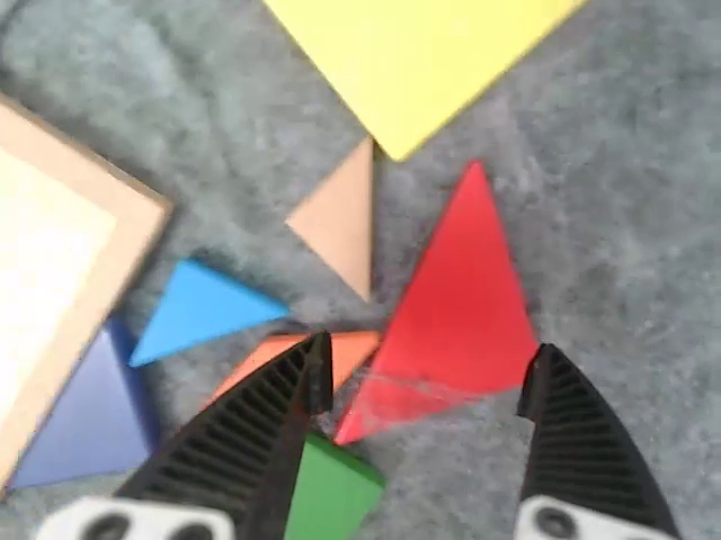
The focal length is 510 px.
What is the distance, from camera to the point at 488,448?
0.173 meters

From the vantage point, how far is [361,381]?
0.160 m

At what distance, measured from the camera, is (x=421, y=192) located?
0.154 m

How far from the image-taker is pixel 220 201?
150 mm

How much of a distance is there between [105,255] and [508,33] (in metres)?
0.126

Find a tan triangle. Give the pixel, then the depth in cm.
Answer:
(343, 221), 14.8 cm

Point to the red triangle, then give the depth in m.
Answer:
(463, 297), 0.155 m

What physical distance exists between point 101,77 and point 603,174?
148 millimetres

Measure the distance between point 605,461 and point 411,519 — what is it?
10.7 cm

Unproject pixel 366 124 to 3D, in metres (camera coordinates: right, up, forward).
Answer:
(-0.001, 0.040, 0.141)

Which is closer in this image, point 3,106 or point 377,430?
point 3,106

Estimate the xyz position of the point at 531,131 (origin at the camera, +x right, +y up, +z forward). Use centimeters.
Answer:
(4.8, 4.2, 15.2)

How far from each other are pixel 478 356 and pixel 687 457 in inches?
3.54

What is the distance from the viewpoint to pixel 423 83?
0.139m

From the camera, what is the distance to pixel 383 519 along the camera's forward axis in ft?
0.574

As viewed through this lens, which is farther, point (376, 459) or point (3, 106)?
point (376, 459)

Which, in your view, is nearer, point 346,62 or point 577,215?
point 346,62

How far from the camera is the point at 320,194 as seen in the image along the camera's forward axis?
0.480ft

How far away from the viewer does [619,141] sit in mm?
154
